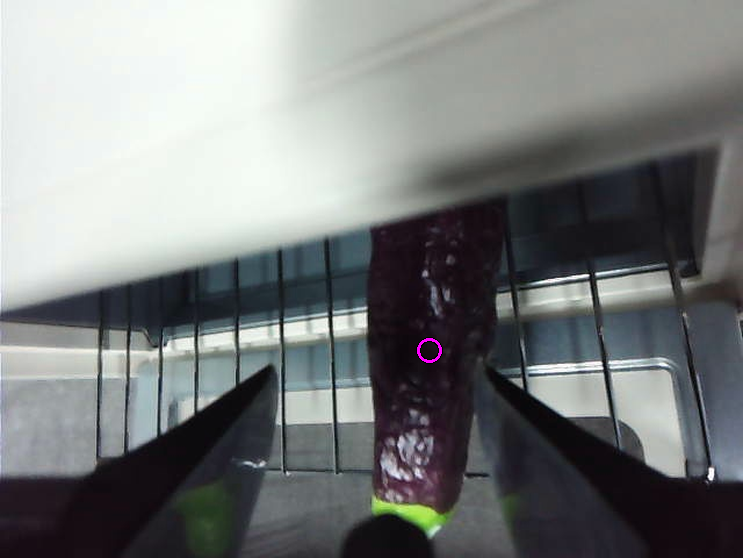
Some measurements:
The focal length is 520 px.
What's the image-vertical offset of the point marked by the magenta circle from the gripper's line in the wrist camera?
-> 0.5 cm up
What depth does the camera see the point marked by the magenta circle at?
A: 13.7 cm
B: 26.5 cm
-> A
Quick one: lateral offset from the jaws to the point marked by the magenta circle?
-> 1.3 cm to the right
